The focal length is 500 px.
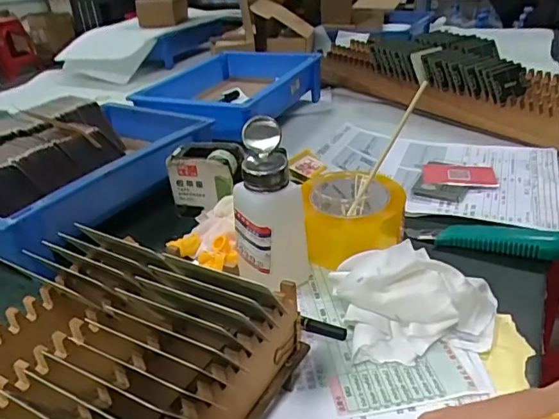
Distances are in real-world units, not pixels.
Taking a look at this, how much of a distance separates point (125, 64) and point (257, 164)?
791 millimetres

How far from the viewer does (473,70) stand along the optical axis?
694 mm

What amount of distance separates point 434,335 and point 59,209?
355 millimetres

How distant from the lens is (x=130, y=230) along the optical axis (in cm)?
56.2

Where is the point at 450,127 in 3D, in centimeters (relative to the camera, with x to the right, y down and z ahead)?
(25.9, -12.3, 75.9)

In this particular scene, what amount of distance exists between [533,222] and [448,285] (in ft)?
0.636

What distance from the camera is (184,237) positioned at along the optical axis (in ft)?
1.752

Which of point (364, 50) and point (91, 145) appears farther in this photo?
point (364, 50)

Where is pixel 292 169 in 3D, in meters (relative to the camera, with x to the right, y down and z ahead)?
(0.018, -0.054, 0.674)

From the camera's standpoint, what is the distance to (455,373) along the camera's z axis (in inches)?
14.71

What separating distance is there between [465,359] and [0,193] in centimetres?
44.3

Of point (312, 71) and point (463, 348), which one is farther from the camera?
point (312, 71)

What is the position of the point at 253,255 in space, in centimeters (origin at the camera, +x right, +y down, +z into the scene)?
(-2.3, 4.1, 44.4)

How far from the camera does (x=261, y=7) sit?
3.425 ft

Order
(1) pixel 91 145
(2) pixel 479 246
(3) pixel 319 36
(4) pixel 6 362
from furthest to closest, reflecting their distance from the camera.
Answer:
(3) pixel 319 36
(1) pixel 91 145
(2) pixel 479 246
(4) pixel 6 362

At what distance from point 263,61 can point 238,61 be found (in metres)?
0.054

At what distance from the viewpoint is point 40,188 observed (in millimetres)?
520

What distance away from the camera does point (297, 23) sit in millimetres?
1031

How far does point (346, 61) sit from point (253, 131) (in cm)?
48.6

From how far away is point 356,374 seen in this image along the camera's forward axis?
38.0 cm

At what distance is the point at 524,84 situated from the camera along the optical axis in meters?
0.743

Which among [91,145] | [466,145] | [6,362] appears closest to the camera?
[6,362]

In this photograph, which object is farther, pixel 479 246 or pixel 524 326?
pixel 479 246
